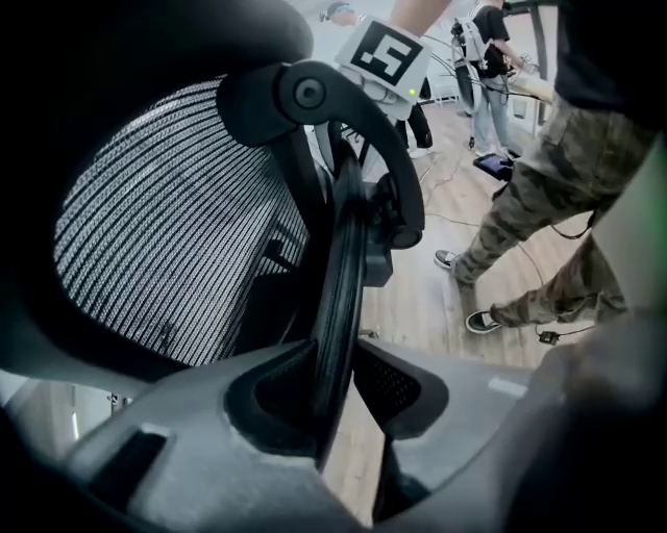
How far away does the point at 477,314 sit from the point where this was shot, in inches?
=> It's roughly 24.3 in from the lens.
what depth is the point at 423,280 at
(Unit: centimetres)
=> It's about 85.6 cm away.
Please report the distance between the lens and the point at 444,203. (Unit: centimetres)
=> 101.3 cm.
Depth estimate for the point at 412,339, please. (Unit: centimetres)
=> Looks like 73.7 cm.
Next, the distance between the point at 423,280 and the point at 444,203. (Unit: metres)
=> About 0.665 m apart.
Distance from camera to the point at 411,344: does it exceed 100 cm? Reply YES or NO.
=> NO
